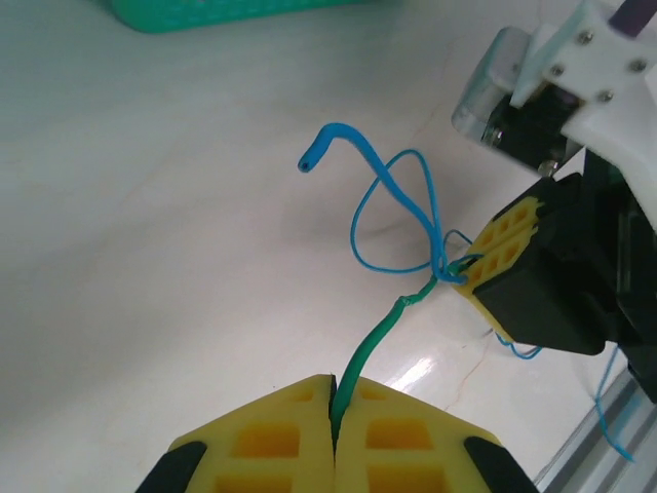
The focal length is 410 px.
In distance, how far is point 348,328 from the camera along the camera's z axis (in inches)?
8.31

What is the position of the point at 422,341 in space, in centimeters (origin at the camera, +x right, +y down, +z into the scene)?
(5.3, 5.4, 22.7)

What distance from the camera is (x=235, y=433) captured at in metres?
0.07

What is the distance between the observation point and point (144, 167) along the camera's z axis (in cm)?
18.6

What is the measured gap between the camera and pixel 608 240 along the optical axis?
0.461ft

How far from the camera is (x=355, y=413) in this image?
0.238 feet

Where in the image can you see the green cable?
[369,343]

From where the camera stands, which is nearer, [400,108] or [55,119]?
[55,119]

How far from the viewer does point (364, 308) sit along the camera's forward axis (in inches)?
8.54

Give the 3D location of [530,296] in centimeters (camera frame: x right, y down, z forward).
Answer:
(8.1, 2.0, 16.2)

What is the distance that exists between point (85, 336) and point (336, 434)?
14.1 centimetres

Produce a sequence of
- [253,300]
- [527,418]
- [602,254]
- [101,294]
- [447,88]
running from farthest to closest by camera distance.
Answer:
1. [447,88]
2. [527,418]
3. [253,300]
4. [101,294]
5. [602,254]

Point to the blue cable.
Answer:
(395, 205)

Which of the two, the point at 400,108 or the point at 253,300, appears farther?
the point at 400,108

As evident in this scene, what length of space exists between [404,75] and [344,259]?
132 millimetres

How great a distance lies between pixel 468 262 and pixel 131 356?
0.542 feet

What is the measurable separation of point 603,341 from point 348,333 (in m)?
0.11

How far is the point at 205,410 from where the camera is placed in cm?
17.7

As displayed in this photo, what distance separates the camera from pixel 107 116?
0.18 m
